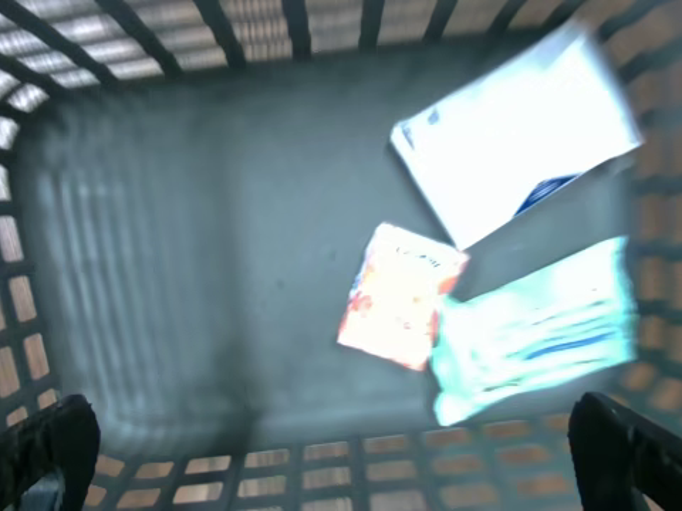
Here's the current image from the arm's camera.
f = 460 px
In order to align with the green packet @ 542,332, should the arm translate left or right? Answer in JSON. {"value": "right"}
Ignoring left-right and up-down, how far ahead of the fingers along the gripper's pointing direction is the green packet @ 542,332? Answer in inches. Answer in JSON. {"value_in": 5.5}
